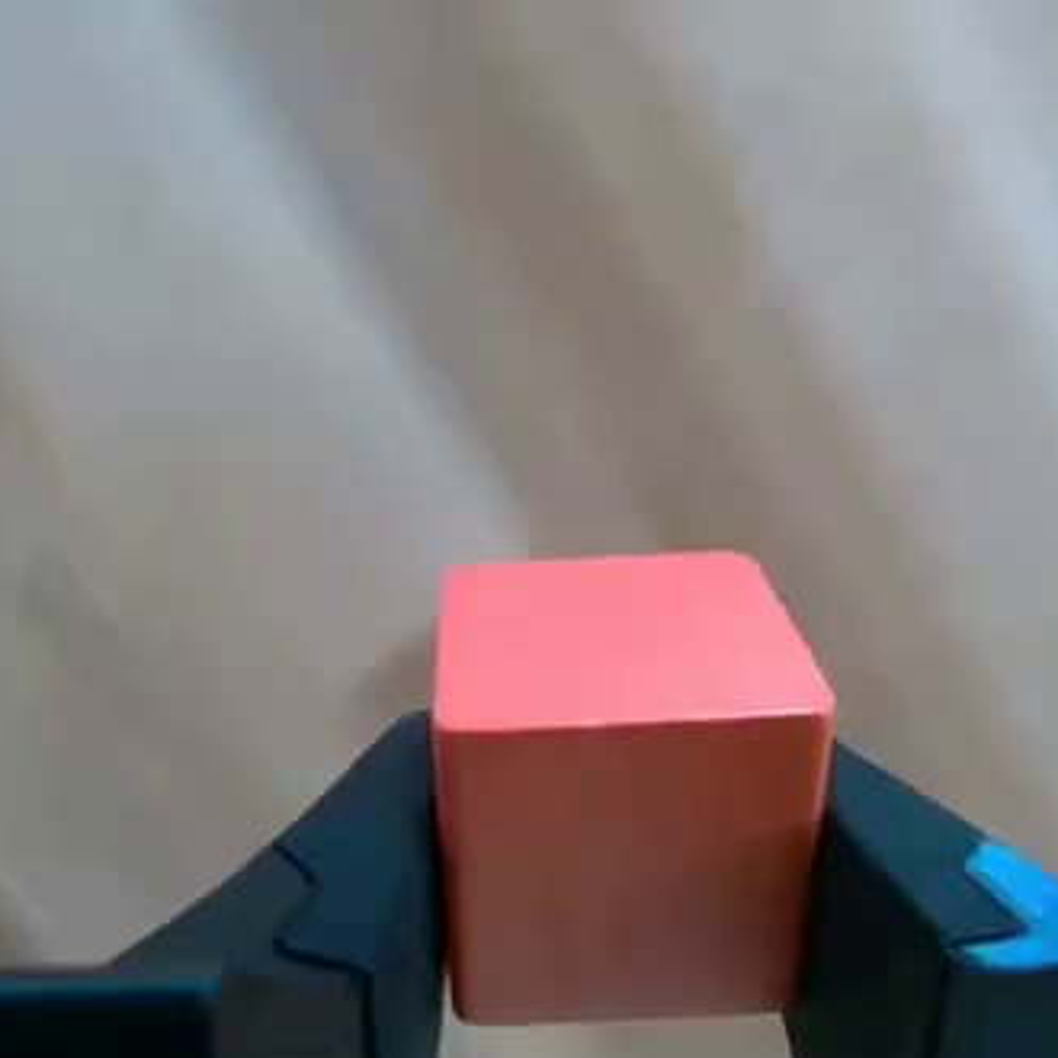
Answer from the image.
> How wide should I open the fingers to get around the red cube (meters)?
0.029
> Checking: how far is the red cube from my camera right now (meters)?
0.075
